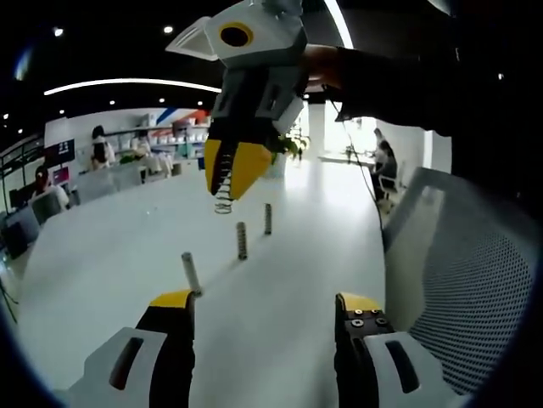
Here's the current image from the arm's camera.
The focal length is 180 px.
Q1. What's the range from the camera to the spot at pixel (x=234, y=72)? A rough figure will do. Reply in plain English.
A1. By my estimate, the spot at pixel (x=234, y=72) is 14 centimeters from the camera.

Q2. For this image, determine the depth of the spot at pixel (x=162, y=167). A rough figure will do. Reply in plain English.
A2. The range from the camera to the spot at pixel (x=162, y=167) is 245 centimeters.

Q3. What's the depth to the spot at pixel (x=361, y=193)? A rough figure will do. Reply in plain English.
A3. The distance from the camera to the spot at pixel (x=361, y=193) is 65 centimeters.

